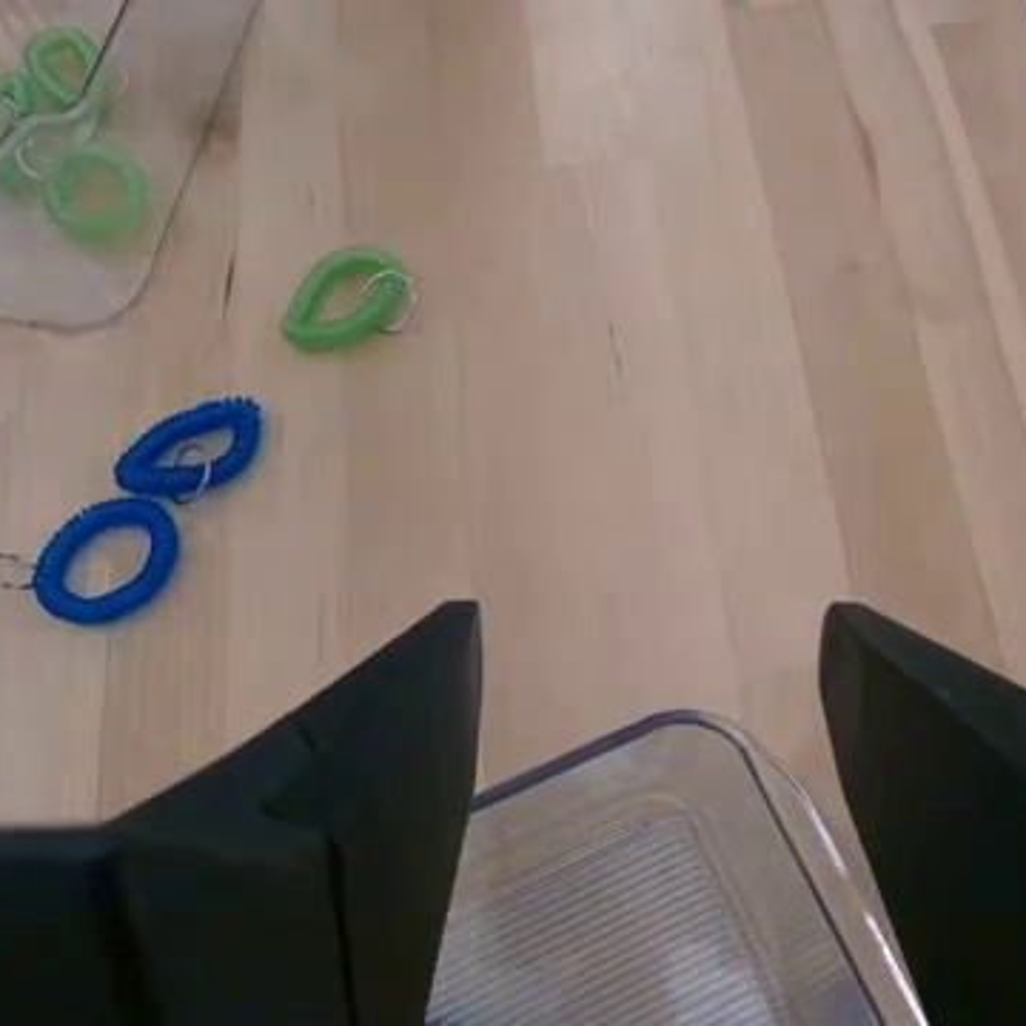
From the camera's view, which of right or left makes the statement 'the blue keychain at pixel (158, 480) lies to the ___ of the green keychain at pixel (317, 337)' untrue?
Right

Moving sideways, through which edge could the blue keychain at pixel (158, 480) leave the frame only after the longer trip: right or left?
Right

